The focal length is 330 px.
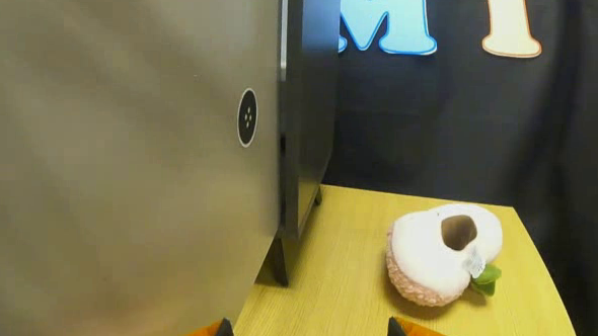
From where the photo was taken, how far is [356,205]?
633 millimetres

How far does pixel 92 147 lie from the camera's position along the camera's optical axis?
93mm

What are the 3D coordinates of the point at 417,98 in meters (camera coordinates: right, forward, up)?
(0.280, 0.716, 0.190)

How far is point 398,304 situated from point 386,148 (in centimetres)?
46.8

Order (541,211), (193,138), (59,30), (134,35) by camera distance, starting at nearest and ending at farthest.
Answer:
(59,30)
(134,35)
(193,138)
(541,211)

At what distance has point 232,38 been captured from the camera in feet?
0.623

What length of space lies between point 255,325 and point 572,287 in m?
0.788

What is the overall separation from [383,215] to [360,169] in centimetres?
22.1

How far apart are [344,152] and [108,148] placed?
0.713m

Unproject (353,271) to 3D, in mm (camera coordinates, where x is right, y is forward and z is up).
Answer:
(81, 458, -178)

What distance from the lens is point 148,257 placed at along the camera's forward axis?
0.131m

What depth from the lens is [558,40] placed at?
57.1cm

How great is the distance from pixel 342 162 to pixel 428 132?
9.10 inches

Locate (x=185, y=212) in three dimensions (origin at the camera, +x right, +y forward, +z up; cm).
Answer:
(-6.1, 16.4, -2.6)

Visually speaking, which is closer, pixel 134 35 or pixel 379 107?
pixel 134 35

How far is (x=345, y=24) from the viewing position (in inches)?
27.81

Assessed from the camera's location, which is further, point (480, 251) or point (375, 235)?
point (375, 235)

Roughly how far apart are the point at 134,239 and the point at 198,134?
0.074 m

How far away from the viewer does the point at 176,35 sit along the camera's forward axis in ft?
0.427

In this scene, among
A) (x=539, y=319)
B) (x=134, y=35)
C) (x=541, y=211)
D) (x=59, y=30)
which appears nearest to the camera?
(x=59, y=30)

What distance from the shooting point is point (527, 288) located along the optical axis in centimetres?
37.5

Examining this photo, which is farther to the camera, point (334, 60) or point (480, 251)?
point (334, 60)

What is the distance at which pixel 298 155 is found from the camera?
34.1 centimetres
